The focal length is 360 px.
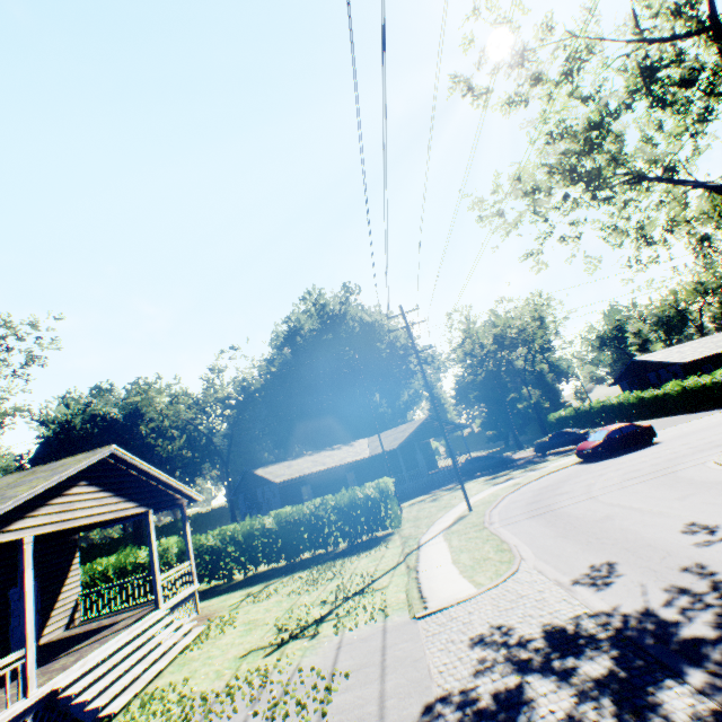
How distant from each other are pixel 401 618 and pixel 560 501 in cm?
1006

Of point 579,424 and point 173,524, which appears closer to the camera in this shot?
point 579,424

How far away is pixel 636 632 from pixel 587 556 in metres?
3.71

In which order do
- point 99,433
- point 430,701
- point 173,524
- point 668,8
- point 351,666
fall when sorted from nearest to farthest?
1. point 430,701
2. point 351,666
3. point 668,8
4. point 99,433
5. point 173,524

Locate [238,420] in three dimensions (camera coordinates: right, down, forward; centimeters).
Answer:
(-1789, 865, 5275)

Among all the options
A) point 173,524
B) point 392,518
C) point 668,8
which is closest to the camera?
point 668,8

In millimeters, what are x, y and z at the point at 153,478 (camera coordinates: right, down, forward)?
(-8225, 4684, 14344)

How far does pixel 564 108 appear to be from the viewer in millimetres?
15422

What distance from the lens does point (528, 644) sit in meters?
6.40

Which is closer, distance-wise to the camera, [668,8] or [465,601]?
[465,601]

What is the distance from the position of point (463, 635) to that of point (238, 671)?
18.4 feet

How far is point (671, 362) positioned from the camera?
3834 cm

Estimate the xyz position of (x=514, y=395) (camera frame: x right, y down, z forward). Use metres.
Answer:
(26.26, 5.87, 61.56)

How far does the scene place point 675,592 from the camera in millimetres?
6719

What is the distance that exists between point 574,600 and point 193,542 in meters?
18.7

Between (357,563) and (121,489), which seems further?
(357,563)

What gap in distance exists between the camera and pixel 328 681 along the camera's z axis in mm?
7234

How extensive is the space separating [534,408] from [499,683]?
61109 millimetres

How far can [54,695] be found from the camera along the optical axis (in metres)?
8.53

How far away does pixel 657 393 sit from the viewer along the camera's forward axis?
37.0 meters

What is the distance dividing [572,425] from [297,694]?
57.2 metres

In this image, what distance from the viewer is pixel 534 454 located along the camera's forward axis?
121ft

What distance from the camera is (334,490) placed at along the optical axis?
33.8m
